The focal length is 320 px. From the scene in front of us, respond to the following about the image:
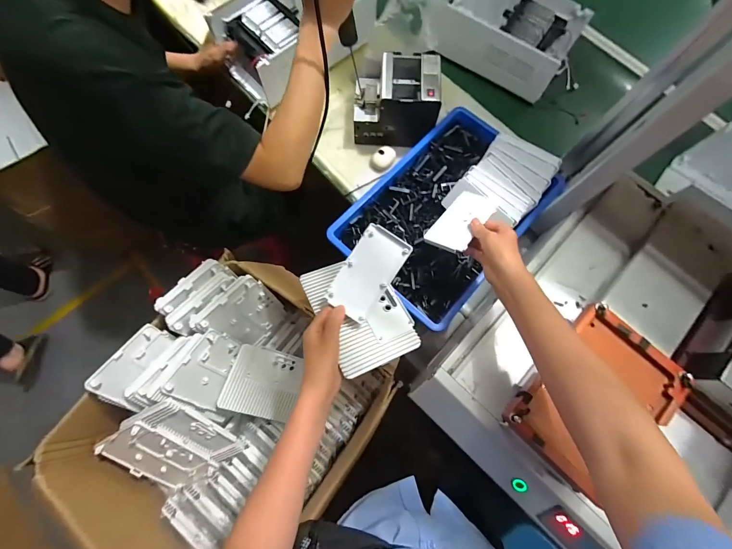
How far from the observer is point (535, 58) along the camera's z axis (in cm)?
73.2

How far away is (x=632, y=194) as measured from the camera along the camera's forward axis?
22.91 inches

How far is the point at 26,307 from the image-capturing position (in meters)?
1.385

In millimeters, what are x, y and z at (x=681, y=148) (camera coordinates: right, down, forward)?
(730, -292, 751)

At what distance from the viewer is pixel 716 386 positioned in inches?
17.38

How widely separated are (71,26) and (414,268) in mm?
650

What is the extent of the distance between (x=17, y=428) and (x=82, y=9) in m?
1.589

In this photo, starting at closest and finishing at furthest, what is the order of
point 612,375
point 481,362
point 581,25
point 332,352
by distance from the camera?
point 612,375 < point 332,352 < point 481,362 < point 581,25

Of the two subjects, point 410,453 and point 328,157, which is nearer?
point 328,157

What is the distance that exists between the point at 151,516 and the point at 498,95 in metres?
1.249

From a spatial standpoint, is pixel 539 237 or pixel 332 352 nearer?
pixel 332 352

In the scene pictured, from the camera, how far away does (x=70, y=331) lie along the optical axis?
1426 mm

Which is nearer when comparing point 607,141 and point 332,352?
point 332,352

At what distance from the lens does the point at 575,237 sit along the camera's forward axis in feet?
1.844

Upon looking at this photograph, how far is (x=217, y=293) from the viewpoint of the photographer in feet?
1.966

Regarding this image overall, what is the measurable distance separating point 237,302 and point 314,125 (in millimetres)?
353

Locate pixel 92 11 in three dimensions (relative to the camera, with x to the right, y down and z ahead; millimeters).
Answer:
(-421, -405, 499)

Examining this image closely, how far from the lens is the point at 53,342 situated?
1374 mm

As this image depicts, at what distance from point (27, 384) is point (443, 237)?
5.755 feet

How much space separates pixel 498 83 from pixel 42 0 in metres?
0.858

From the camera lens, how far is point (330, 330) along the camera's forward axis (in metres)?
0.458

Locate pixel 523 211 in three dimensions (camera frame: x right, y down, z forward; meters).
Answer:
(0.305, -0.122, 0.625)

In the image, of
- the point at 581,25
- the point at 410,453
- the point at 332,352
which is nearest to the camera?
the point at 332,352
